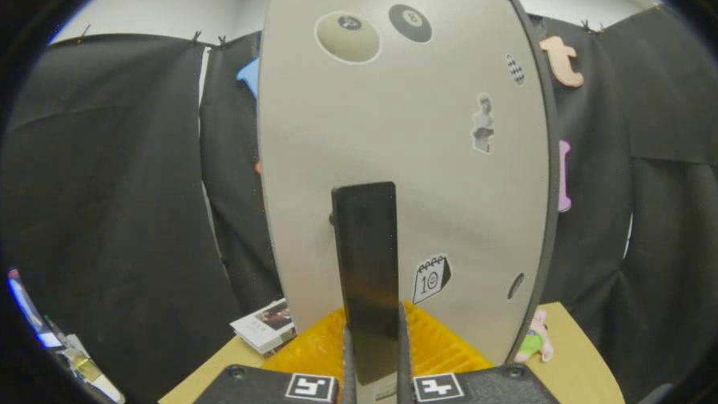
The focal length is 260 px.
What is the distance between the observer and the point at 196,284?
2.942 ft

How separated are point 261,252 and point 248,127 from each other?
56.0 centimetres

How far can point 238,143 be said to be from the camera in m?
0.912

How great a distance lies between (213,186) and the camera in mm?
968

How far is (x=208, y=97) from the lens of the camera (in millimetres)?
899

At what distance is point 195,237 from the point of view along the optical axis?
0.924 m

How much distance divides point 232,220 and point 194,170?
30.4cm

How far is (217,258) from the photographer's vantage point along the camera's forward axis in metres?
1.004

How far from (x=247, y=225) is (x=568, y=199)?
1.252 metres

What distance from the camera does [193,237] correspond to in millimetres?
914

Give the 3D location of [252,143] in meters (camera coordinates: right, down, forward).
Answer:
(-0.404, -0.251, 0.897)

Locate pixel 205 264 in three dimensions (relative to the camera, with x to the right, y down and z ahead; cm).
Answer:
(-67.4, 31.0, 95.0)

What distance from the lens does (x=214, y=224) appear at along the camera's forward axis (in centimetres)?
101.8

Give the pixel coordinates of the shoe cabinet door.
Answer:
(406, 145)

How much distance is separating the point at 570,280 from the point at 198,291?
1617 millimetres
